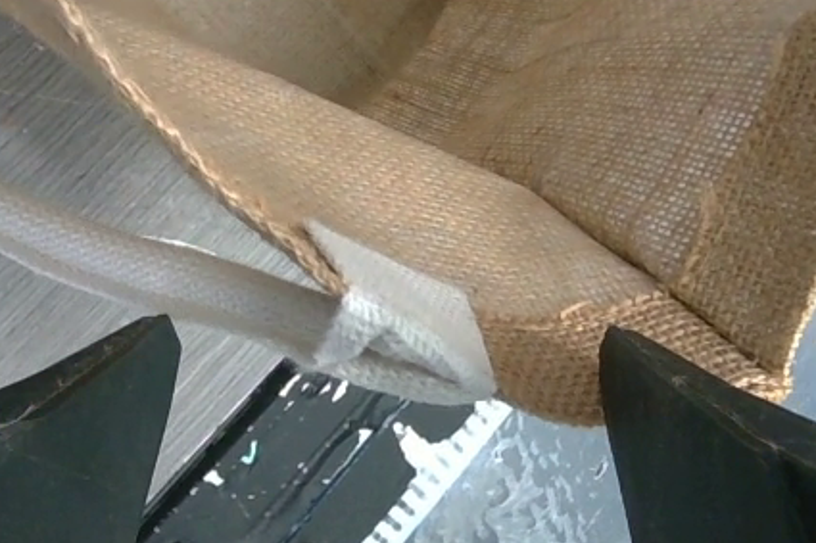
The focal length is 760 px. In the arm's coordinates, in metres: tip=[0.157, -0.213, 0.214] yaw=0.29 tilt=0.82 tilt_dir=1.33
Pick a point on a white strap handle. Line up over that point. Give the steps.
White strap handle: pixel (404, 334)
Where the gripper would land: (385, 337)
Gap right in the picture ≈ -0.014 m (as if seen from straight overhead; perspective puts the point's pixel right of the landing spot)
Gap up in the picture ≈ 0.012 m
Picture right, in the arm's axes = (cos(yaw), sin(yaw)) = (cos(0.29), sin(0.29)) = (0.958, 0.286)
Picture up, in the arm's axes = (-sin(yaw), cos(yaw)) = (-0.286, 0.958)
Move = gap right * picture right + gap up * picture up = -0.014 * (0.958, 0.286) + 0.012 * (-0.286, 0.958) = (-0.017, 0.007) m
New position = tip + move = (0.157, -0.213) + (-0.017, 0.007) = (0.140, -0.206) m
Length of the move = sqrt((-0.017)^2 + 0.007^2) = 0.018 m
Lined up already (within 0.02 m)? 0.018 < 0.02, so yes
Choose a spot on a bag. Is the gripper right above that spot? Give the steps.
Bag: pixel (624, 127)
Where the gripper would land: (385, 337)
Gap right in the picture ≈ 0.083 m
Gap up in the picture ≈ 0.040 m
Picture right, in the arm's axes = (cos(yaw), sin(yaw)) = (cos(0.29), sin(0.29)) = (0.958, 0.286)
Picture up, in the arm's axes = (-sin(yaw), cos(yaw)) = (-0.286, 0.958)
Move = gap right * picture right + gap up * picture up = 0.083 * (0.958, 0.286) + 0.040 * (-0.286, 0.958) = (0.068, 0.062) m
New position = tip + move = (0.157, -0.213) + (0.068, 0.062) = (0.225, -0.151) m
Length of the move = sqrt(0.068^2 + 0.062^2) = 0.092 m
Lined up (within 0.02 m)? 0.092 >= 0.02, so no
